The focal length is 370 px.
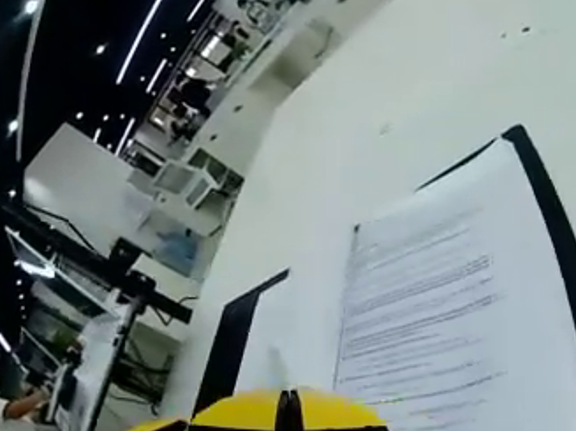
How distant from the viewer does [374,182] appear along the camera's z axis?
1.421 feet

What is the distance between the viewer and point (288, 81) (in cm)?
301.3

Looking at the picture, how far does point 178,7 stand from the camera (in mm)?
5136

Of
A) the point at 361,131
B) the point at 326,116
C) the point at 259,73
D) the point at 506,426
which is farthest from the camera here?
the point at 259,73

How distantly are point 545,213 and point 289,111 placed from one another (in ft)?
2.866

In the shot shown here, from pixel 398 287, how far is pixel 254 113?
2485 millimetres

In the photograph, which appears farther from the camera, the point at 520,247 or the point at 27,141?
the point at 27,141

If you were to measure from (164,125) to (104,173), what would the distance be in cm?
112.6

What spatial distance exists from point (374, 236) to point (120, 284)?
20.76 inches

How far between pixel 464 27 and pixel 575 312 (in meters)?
0.450

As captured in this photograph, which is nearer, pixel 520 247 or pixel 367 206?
pixel 520 247

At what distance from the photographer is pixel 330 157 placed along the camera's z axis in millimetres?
590

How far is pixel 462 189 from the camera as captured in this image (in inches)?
11.30

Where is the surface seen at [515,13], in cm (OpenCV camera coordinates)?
(28.8, -25.9, 35.5)

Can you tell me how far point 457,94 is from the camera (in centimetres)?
38.1

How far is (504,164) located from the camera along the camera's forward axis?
26.2 cm

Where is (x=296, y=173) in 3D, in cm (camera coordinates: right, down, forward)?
(1.6, -7.7, 67.3)

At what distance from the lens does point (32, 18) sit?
7.413 feet

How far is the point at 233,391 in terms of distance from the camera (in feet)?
1.380

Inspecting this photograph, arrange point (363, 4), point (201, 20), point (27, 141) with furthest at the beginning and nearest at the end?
1. point (201, 20)
2. point (27, 141)
3. point (363, 4)

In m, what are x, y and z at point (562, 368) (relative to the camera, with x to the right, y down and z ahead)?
(0.143, 0.077, 0.141)

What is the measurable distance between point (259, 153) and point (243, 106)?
1.721 metres

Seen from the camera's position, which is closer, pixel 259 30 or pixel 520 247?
pixel 520 247
